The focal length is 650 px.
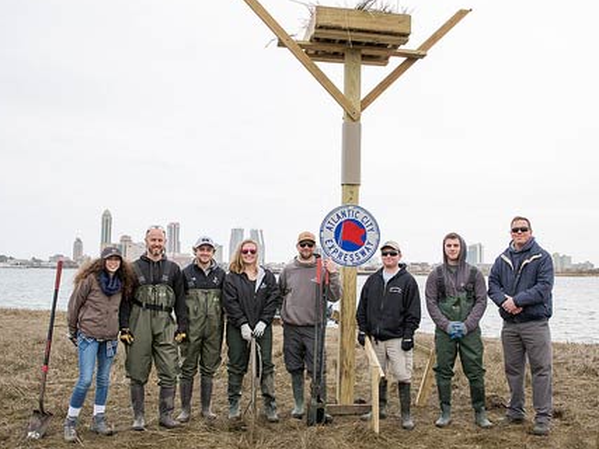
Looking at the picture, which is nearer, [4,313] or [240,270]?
[240,270]

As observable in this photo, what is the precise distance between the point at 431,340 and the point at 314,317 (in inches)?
328

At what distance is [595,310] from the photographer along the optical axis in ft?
139

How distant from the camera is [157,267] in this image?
21.9ft

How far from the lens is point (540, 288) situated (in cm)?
655

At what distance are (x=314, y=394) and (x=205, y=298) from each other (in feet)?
5.03

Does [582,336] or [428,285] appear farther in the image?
[582,336]

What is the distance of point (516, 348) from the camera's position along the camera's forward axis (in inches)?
270

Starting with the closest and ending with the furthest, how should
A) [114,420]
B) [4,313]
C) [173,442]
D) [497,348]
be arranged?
[173,442], [114,420], [497,348], [4,313]

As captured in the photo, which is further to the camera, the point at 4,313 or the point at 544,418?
the point at 4,313

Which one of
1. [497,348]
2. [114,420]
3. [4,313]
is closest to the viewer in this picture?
[114,420]

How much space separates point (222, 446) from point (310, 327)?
1702 millimetres

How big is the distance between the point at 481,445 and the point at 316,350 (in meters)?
1.83

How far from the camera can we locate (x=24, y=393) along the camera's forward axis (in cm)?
800

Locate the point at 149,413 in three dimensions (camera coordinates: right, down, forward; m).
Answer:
(-1.68, 2.11, 7.33)

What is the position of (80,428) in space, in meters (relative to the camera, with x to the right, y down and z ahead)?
(-2.21, 2.07, 6.66)

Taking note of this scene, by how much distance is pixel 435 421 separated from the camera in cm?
695

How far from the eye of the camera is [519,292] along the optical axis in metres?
6.73

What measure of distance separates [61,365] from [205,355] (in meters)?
4.27

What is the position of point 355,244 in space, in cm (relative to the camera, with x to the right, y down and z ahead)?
(59, 21, 673)

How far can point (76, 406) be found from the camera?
6.23 m

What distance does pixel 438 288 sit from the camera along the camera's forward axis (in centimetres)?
696

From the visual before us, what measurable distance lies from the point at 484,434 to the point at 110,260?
4035 millimetres
